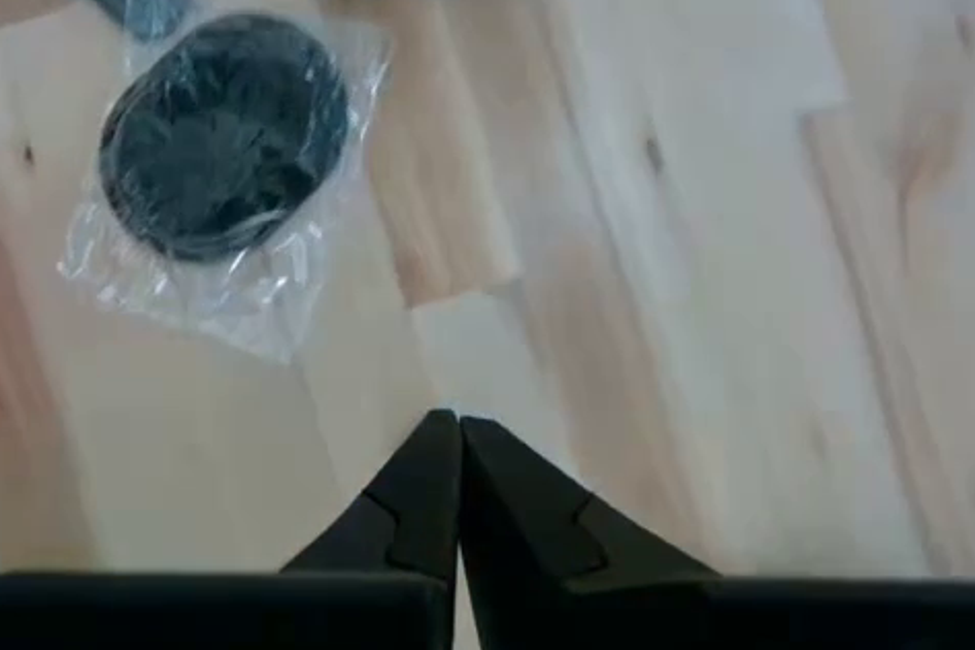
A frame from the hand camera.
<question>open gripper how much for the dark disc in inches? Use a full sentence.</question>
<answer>The span of the dark disc from edge to edge is 3.9 in.</answer>
